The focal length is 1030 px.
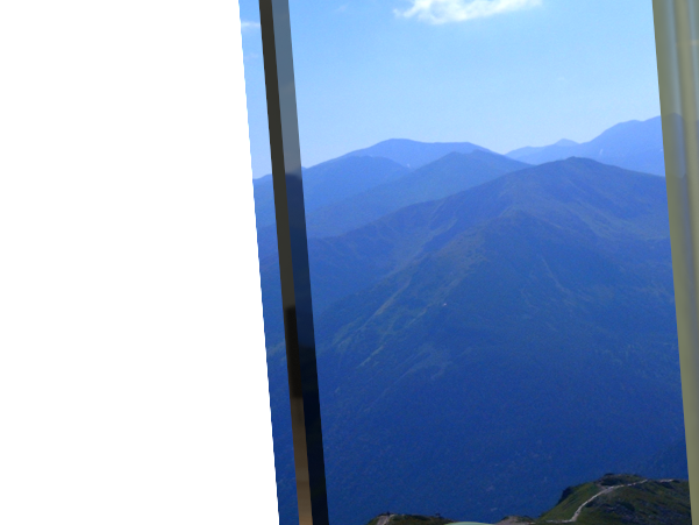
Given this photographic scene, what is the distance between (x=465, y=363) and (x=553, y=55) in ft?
8.98

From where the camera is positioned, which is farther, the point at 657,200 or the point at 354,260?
the point at 354,260

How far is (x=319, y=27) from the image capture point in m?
9.13

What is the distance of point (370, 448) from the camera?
9.23m

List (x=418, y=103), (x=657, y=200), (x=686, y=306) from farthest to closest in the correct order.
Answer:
(x=418, y=103) > (x=657, y=200) > (x=686, y=306)

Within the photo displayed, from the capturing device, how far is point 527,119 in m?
8.85

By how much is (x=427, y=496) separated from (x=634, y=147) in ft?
11.4

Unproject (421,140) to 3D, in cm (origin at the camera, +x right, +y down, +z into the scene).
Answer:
(63, -107, 909)

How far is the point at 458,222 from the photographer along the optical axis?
9.05m

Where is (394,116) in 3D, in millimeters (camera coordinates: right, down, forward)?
(397, -1284, 9112)

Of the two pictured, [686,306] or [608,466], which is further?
[608,466]

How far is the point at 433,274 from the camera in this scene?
29.9 ft

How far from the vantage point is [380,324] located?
9199 millimetres

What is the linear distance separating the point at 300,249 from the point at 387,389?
20.7ft

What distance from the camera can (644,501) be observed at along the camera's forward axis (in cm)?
871

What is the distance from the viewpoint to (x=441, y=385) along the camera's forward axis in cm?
915

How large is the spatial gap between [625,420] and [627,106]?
2.59 metres

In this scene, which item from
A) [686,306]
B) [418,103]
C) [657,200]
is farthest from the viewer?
[418,103]

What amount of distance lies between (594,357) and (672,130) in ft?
21.7

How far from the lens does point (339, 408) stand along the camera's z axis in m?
9.22

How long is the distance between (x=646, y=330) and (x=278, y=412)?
3.19 meters

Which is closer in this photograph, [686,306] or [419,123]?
[686,306]

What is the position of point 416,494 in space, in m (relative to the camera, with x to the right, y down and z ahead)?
(0.59, 2.04, 9.22)
